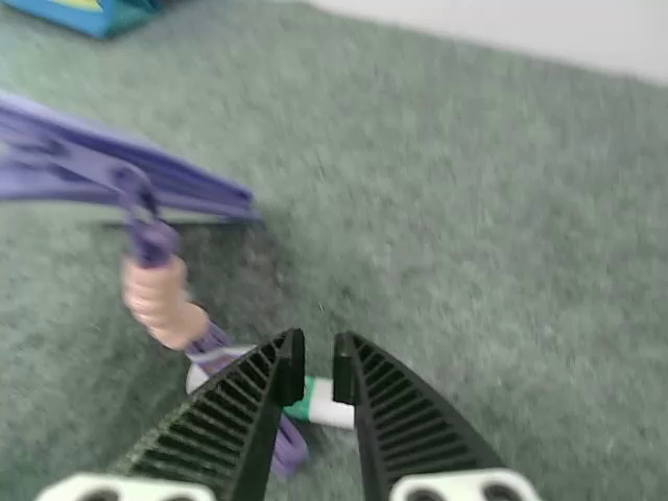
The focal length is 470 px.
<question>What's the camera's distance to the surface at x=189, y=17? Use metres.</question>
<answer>0.483 metres.</answer>
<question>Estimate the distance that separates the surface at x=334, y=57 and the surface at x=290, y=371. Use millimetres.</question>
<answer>376 millimetres.</answer>
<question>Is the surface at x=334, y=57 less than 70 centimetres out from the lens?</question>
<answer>Yes.</answer>
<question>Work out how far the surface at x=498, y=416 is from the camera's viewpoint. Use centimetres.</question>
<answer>22.6 centimetres.</answer>
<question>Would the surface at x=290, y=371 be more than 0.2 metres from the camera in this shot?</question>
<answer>No.</answer>
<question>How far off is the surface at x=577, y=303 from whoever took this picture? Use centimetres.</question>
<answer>26.3 centimetres.</answer>
